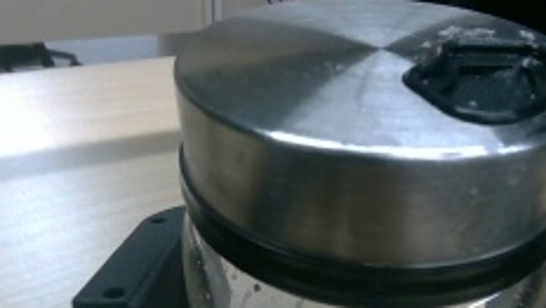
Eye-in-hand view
**Determine whether the point at (x=375, y=285) is positioned farther from the camera than the point at (x=100, y=92).**
Nope.

**I'd like to know the distance between the point at (x=100, y=92) and the point at (x=165, y=130).**
97 mm.

**The point at (x=165, y=130) is it farther from camera than the point at (x=311, y=135)?**
Yep.

